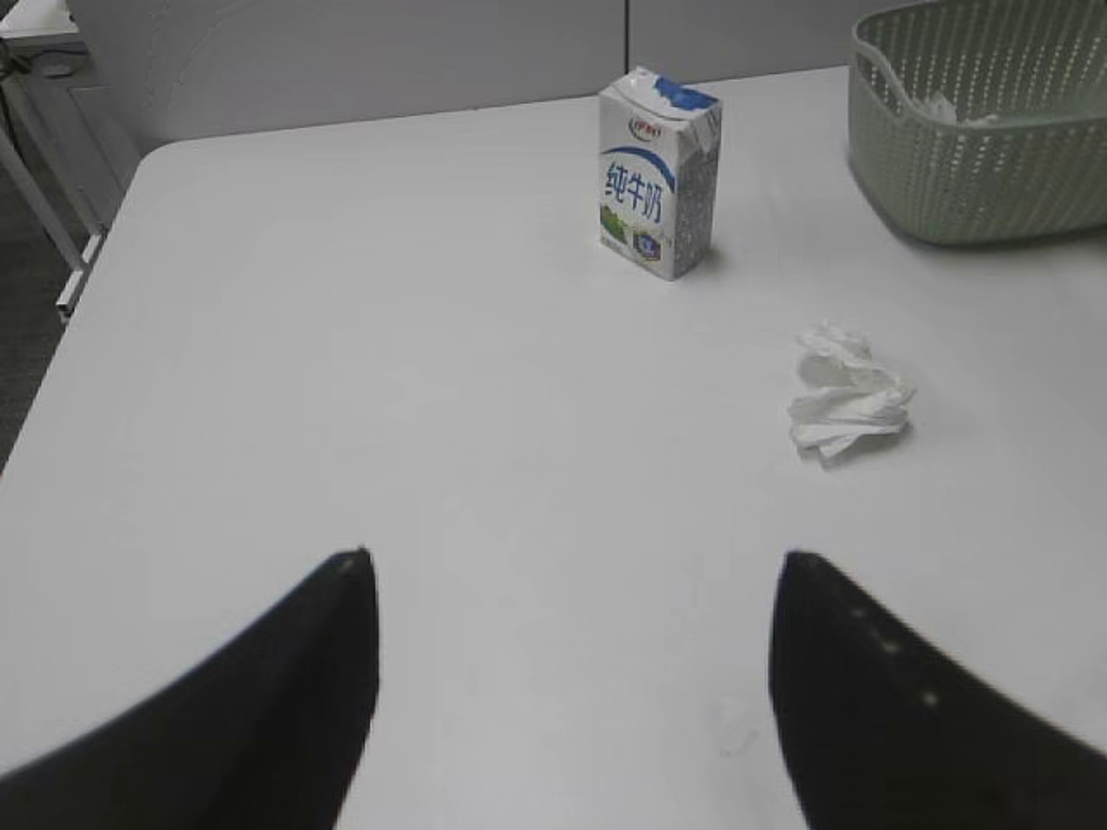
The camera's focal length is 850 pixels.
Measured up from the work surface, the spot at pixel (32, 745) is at 0.000 metres.
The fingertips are 0.221 metres off the work surface.
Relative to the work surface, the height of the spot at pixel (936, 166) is 0.058 metres.
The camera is 0.330 metres above the work surface.
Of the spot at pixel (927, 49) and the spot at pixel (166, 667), the spot at pixel (166, 667) is lower.
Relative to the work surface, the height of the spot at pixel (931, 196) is 0.038 metres.
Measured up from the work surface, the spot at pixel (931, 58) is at 0.046 metres.
